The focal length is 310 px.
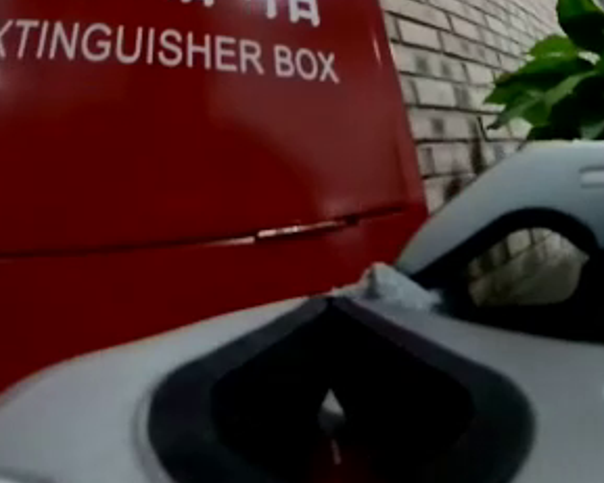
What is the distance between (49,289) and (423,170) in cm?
47.3

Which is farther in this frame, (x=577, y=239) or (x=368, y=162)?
(x=368, y=162)

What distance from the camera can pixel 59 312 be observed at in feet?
0.337

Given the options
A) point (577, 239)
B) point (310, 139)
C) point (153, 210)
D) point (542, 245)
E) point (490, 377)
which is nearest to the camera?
point (490, 377)

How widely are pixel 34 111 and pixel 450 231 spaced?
166 millimetres

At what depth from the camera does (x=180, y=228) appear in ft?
0.399

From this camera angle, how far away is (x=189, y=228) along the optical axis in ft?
0.404

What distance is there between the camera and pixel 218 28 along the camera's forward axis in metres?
0.122

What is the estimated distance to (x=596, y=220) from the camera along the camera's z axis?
79mm

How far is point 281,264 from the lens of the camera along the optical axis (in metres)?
0.142

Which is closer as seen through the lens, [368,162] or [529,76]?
[368,162]

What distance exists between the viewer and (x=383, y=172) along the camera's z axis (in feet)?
0.553

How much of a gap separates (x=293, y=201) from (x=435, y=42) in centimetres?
56.0

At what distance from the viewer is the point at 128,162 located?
4.36 inches

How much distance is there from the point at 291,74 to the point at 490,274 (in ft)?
1.844

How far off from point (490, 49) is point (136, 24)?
0.805 meters

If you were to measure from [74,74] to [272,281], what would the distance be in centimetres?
11.9

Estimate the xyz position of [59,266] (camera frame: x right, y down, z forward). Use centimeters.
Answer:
(-8.6, 1.4, 10.2)

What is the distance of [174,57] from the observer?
11.5cm

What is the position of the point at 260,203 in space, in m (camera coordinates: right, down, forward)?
(-0.018, -0.016, 0.136)

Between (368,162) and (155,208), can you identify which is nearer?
(155,208)

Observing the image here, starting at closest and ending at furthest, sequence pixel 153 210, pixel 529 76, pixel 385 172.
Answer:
pixel 153 210, pixel 385 172, pixel 529 76

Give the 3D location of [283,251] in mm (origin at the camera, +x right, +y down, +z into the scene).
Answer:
(-8, 5, 142)
